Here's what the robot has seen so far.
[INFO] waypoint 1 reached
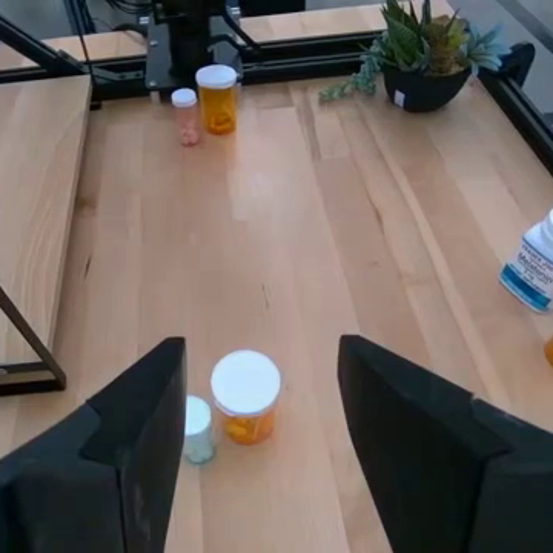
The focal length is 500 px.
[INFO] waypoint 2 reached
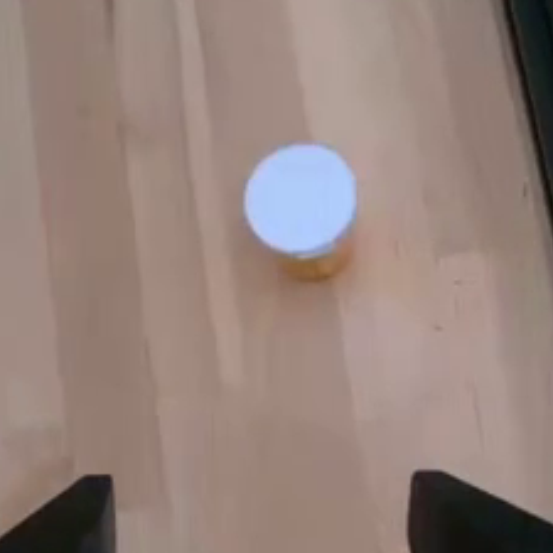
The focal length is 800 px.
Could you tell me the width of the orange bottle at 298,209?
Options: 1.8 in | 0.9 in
1.8 in
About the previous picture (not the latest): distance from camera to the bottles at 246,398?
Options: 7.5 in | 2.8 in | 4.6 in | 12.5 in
12.5 in
